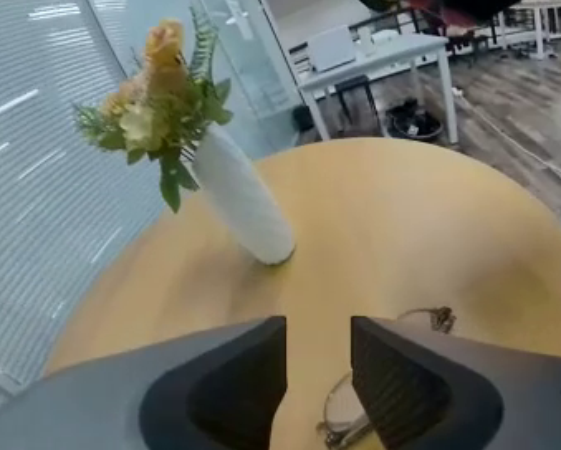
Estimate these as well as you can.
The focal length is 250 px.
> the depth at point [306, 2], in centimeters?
I'd say 416.9 cm.
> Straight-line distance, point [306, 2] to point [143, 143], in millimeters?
Just about 6173 mm.
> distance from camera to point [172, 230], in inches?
Its depth is about 25.1 in.
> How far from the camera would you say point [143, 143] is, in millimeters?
Looks like 236 mm.
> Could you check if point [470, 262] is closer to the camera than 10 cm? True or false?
False.
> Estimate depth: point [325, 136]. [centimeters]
About 165.7 cm from the camera.
